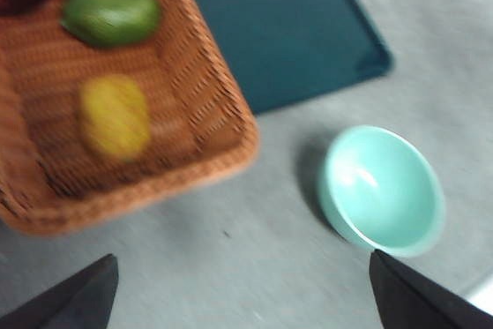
- How far is the mint-green bowl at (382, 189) in front of your fingers, counting only the direction they point? [millimeters]
= 294
- How far away is the yellow-brown fruit from the hand's fingertips? [millimeters]
= 214
- To line the hand up with the plate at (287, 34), how far left or right, and how far up or down? [millimeters] Positive means right and down.
= (+48, -52)
- lateral/vertical alignment correction for the green fruit
[millimeters] Use signs: + is right and down.
= (-110, -76)
- What's the straight-line gap from fingertip to the basket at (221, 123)? [millimeters]
= 235
